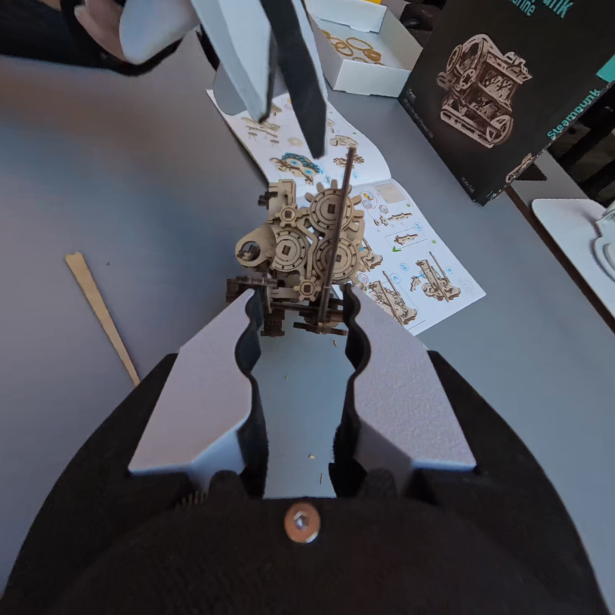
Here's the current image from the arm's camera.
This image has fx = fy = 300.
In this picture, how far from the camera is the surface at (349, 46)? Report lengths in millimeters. Roughly 448 mm
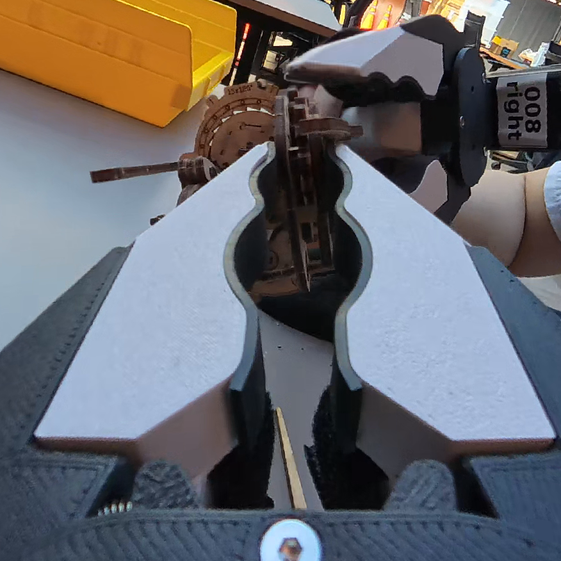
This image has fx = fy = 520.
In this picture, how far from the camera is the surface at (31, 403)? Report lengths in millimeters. Roughly 74 mm
